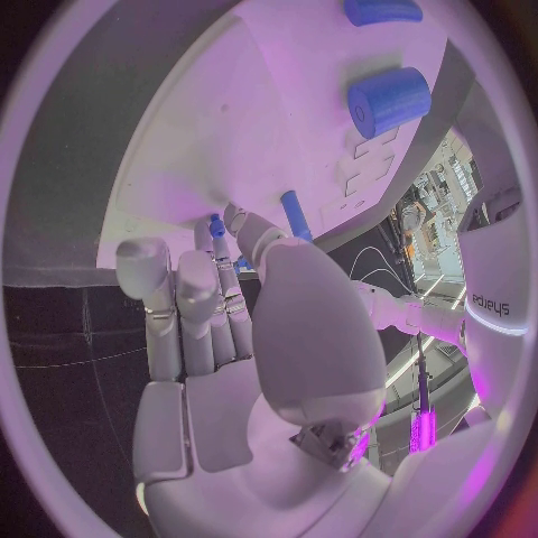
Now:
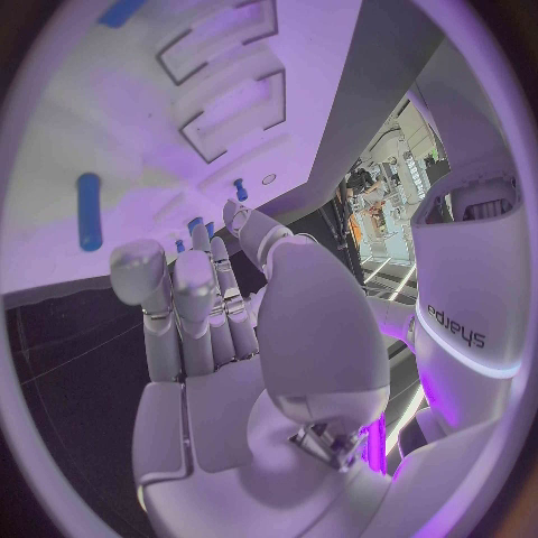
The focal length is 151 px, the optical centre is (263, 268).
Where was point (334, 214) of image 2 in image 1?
[391, 230]
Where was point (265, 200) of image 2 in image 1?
[347, 218]
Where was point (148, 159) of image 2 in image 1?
[312, 185]
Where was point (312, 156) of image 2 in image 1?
[385, 185]
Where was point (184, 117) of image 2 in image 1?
[350, 170]
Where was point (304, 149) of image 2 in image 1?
[383, 182]
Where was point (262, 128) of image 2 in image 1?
[375, 177]
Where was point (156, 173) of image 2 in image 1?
[309, 194]
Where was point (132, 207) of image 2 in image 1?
[281, 215]
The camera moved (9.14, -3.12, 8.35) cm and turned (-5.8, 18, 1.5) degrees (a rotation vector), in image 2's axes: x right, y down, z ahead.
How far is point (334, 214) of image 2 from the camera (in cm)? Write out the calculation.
In image 1: (391, 230)
Lens distortion: too large to triangulate
Estimated depth ≈ 74.2 cm
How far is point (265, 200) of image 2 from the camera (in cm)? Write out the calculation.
In image 1: (347, 218)
Lens distortion: too large to triangulate
Estimated depth ≈ 28.4 cm
